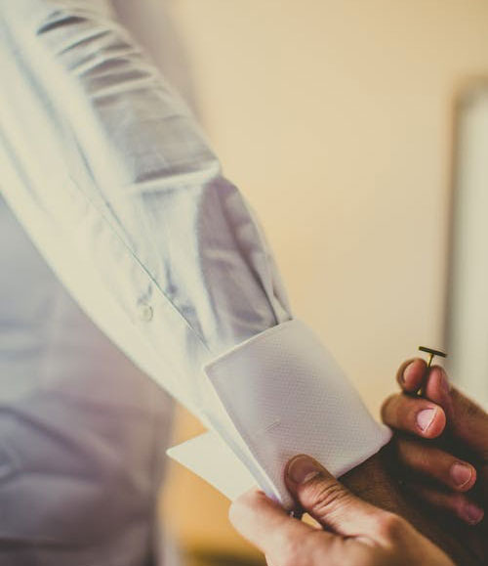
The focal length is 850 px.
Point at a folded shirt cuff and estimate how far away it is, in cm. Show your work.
Pixel: (293, 405)
Edge pixels: (234, 348), (359, 463)
Span in pixels = sqrt((359 - 234)^2 + (463 - 348)^2) = 170 px
Real span: about 7.8 cm
Distance from the camera = focal length * real span / span in pixels = 850 * 7.8 / 170 = 39.0 cm
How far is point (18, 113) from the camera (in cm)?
40.5
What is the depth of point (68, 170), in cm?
39.6
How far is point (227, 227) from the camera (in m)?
0.399
